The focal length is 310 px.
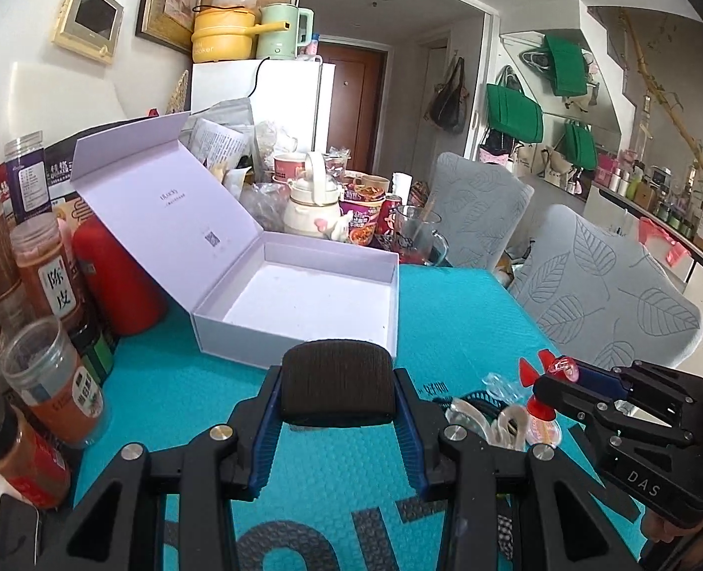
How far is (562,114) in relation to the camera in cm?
170.1

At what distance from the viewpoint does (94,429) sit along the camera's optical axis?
0.189 metres

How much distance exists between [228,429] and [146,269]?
0.273 m

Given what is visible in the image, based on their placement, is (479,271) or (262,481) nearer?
(262,481)

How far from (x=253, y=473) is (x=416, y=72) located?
140.50 inches

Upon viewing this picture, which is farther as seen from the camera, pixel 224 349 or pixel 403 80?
pixel 403 80

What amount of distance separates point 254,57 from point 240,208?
0.830 meters

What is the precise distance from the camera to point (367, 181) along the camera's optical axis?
0.876 metres

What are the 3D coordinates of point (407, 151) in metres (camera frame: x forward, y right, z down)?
(3.097, 0.622, -1.477)

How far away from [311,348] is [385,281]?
1.307 ft

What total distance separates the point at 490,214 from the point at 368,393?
0.845 meters

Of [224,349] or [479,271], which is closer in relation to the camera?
[224,349]

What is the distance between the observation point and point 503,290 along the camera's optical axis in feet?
1.677

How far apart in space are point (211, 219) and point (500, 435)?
43.2 cm

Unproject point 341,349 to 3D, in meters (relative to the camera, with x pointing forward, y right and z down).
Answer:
(0.099, -0.003, 0.021)

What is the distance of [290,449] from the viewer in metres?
0.243

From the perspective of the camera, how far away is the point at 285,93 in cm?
88.8

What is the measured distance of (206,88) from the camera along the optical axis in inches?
31.61

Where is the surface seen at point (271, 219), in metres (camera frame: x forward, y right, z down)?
(0.489, -0.133, -0.110)

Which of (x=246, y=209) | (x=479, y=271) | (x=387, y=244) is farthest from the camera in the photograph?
(x=387, y=244)

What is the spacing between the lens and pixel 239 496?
0.060m

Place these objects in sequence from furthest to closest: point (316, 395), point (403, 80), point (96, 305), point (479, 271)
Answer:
point (403, 80) → point (479, 271) → point (96, 305) → point (316, 395)

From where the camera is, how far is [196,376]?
0.294 metres
